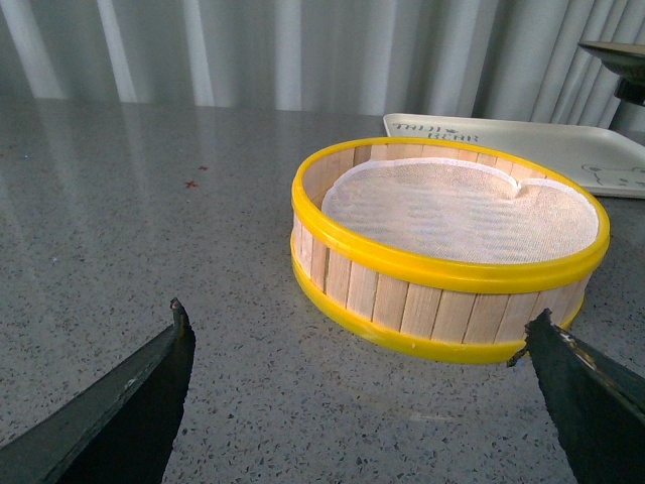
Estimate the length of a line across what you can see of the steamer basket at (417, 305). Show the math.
Actual size ≈ 17.7 cm
Edge pixels: (295, 224), (590, 275)
Apparent size = √((590 - 295)² + (275 - 224)²) = 299 px
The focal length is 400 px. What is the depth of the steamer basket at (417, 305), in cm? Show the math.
Distance = focal length × actual size / apparent size = 400 × 17.7 / 299 = 23.7 cm
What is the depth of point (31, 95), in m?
0.713
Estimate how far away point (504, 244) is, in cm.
29.8
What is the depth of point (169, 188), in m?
0.421
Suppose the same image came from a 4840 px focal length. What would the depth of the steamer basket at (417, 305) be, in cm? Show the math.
Distance = focal length × actual size / apparent size = 4840 × 17.7 / 299 = 286.5 cm
